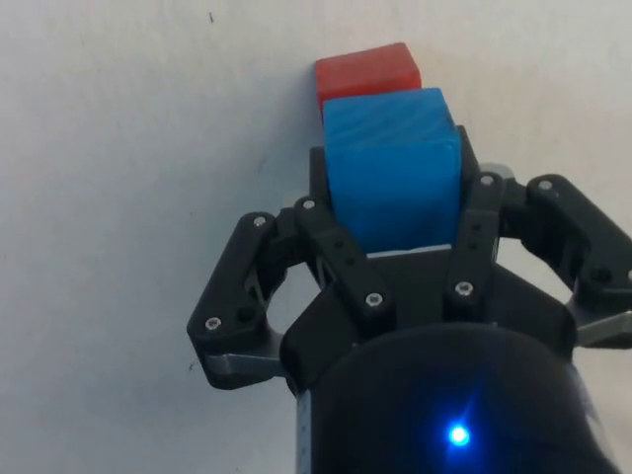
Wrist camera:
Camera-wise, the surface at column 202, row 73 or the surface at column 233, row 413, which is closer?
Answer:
the surface at column 202, row 73
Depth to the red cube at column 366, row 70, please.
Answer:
291 mm
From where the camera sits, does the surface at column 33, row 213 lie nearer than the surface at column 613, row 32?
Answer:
no
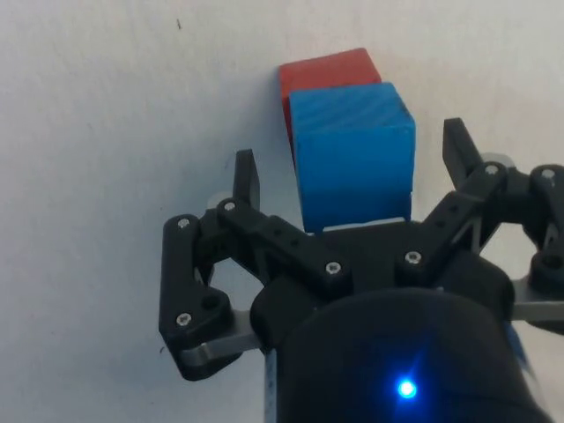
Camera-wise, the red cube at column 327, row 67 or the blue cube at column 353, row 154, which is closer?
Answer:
the blue cube
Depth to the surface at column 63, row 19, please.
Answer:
280 mm
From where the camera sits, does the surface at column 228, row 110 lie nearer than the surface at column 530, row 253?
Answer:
yes
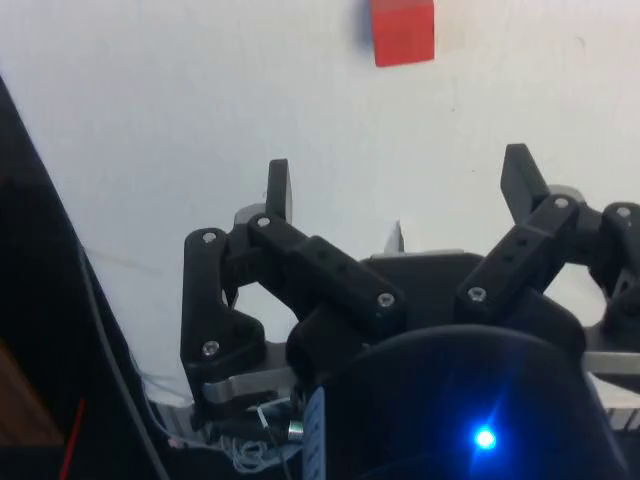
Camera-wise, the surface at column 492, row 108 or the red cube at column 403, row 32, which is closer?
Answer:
the red cube at column 403, row 32
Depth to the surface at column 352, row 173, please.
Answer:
649 mm
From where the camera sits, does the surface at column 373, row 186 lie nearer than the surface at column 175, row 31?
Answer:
no
